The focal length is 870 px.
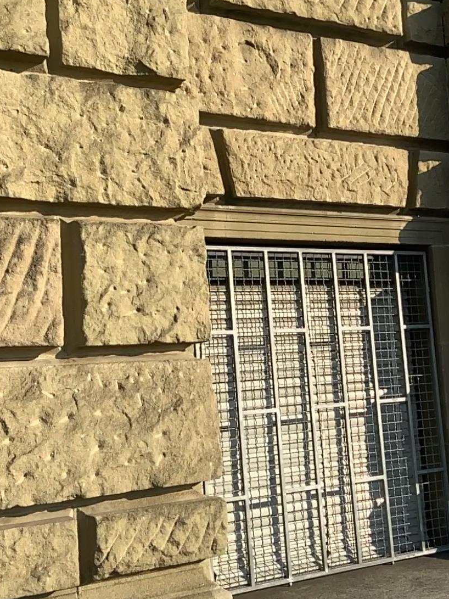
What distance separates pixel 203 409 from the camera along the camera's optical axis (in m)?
3.19

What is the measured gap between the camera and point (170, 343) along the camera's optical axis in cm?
316

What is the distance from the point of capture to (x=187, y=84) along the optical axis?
3.51m

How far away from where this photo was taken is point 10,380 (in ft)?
9.32

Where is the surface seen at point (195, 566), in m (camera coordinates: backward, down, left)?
(-3.13, 0.95, 0.10)

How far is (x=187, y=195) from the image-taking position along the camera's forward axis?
3.33m

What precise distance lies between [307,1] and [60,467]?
2474 mm

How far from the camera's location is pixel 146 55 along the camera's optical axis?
3.32 metres

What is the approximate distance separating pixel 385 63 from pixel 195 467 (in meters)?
2.33

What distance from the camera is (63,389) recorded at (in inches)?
115

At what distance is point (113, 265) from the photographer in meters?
3.09

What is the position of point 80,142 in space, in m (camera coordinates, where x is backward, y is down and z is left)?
(-3.11, -0.55, 0.51)

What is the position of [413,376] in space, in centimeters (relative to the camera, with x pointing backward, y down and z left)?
(-449, 40, -98)

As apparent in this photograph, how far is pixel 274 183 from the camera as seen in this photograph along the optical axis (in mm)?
3964
